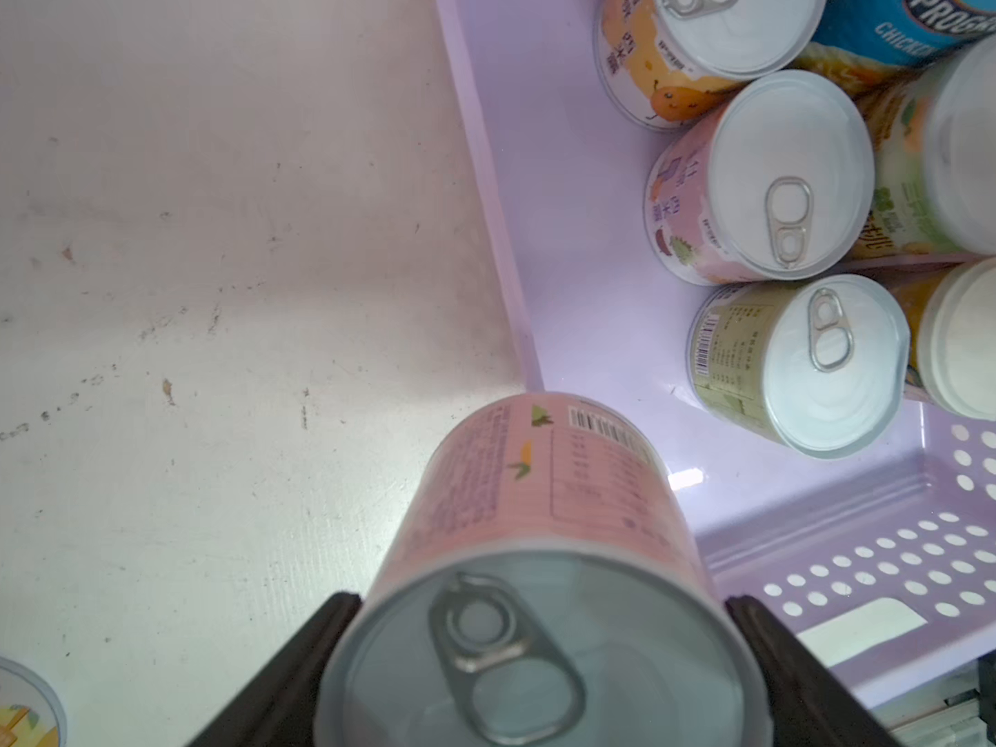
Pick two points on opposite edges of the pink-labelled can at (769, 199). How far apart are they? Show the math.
True size ≈ 7.6 cm
Edges: (708, 116), (822, 271)
Size in the image = sqrt((822 - 708)^2 + (271 - 116)^2) = 192 px
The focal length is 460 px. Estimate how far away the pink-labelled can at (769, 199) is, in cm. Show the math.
Depth = focal length * true size / size in the image = 460 * 7.6 / 192 = 18.2 cm
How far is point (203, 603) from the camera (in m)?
0.216
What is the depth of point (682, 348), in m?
0.251
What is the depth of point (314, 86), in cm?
20.2
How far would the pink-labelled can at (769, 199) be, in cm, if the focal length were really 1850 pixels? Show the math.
Depth = focal length * true size / size in the image = 1850 * 7.6 / 192 = 73.2 cm
